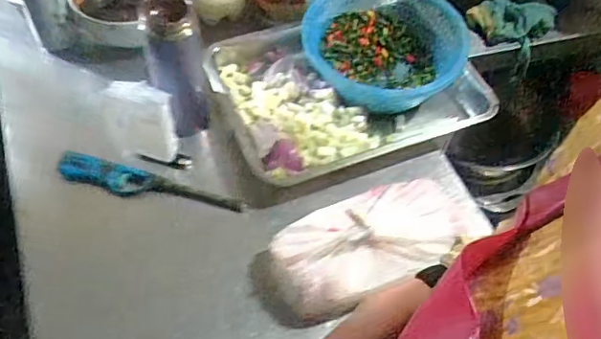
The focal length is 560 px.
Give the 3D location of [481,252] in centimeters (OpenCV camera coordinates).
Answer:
(10.1, 4.6, 31.0)

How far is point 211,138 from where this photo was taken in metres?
0.816

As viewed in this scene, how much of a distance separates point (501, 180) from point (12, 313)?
48.69 inches

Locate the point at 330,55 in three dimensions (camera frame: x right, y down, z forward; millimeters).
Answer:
(48, -182, 883)

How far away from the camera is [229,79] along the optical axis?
90.4 cm

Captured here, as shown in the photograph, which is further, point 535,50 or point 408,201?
point 535,50

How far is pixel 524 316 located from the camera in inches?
10.44

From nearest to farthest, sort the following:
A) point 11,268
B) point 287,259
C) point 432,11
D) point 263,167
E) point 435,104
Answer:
point 287,259
point 263,167
point 435,104
point 432,11
point 11,268

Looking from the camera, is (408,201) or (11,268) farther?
(11,268)

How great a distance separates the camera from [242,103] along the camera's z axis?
0.860 meters

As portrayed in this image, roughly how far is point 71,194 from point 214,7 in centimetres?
40.3

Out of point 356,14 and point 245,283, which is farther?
point 356,14

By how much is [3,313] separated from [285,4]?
0.889 meters

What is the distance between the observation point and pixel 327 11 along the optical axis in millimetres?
891

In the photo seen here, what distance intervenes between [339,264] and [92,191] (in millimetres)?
377

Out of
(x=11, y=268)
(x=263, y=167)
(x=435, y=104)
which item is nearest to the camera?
(x=263, y=167)

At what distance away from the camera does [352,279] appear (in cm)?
64.7

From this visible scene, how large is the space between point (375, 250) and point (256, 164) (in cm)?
20.8

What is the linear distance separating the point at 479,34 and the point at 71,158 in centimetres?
74.1

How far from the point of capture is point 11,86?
0.842 metres

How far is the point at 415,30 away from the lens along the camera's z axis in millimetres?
992

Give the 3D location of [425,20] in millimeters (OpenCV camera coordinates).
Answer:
(226, -269, 1005)

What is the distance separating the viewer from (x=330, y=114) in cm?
83.6
